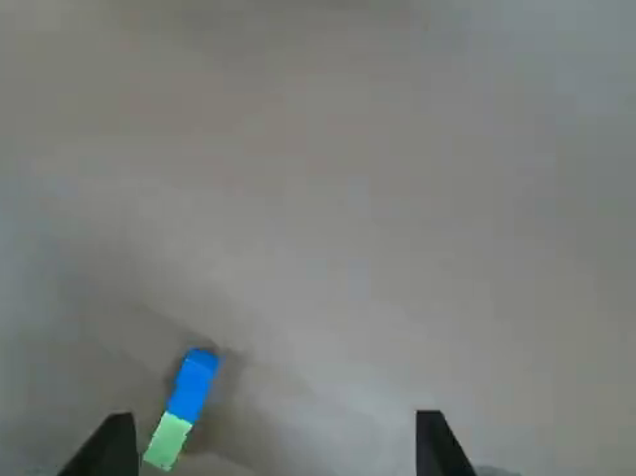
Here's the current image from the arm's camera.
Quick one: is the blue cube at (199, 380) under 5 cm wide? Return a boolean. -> true
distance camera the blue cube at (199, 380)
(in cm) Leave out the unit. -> 30.5
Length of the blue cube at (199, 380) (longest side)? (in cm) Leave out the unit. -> 4.2
